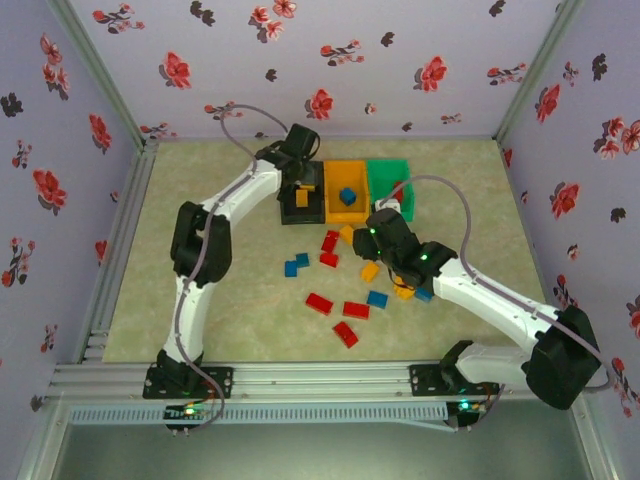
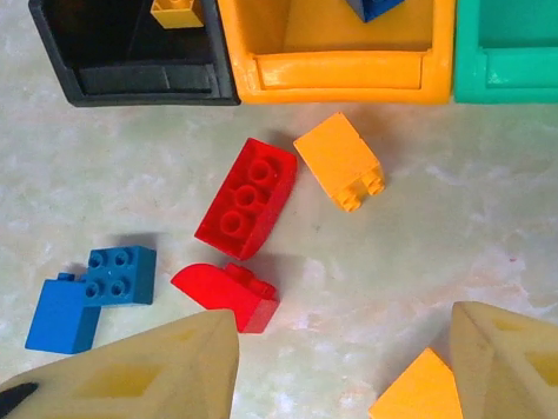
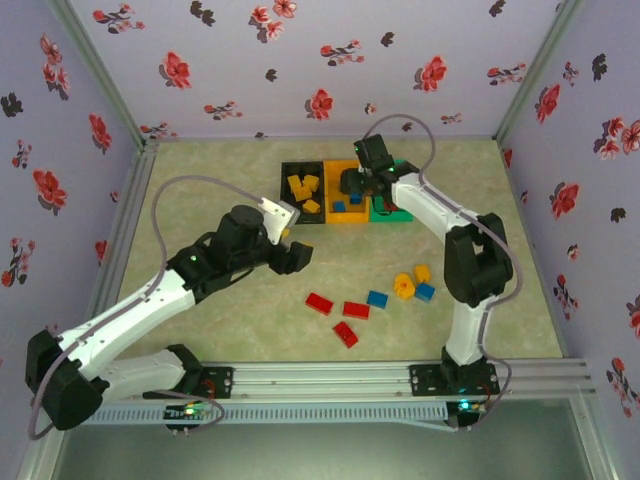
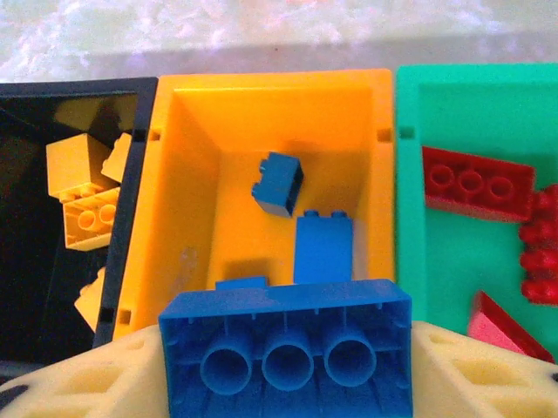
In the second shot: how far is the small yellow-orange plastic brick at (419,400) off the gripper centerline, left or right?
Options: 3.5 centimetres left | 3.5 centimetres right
3.5 centimetres right
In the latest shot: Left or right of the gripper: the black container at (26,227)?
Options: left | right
left
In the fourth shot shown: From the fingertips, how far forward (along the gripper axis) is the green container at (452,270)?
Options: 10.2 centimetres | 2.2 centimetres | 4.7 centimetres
10.2 centimetres
